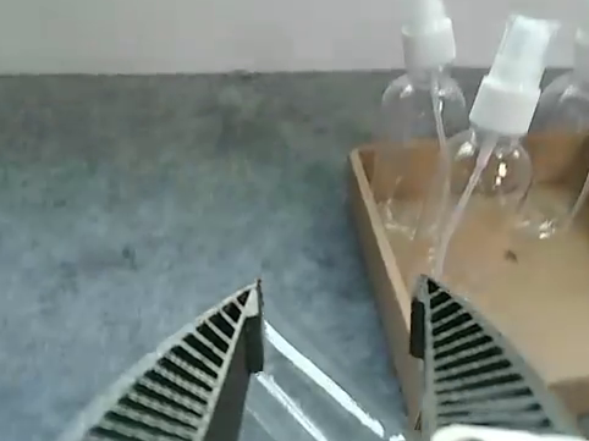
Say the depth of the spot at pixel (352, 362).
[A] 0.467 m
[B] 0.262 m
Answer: [B] 0.262 m
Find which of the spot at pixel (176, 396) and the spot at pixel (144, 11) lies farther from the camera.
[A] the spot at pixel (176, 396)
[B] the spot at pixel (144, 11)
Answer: [B] the spot at pixel (144, 11)
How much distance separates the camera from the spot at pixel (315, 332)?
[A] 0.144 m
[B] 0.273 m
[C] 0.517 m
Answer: [B] 0.273 m
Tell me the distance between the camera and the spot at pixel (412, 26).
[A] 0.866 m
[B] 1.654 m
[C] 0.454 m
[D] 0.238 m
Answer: [D] 0.238 m
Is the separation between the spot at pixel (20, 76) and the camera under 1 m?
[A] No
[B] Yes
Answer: [B] Yes
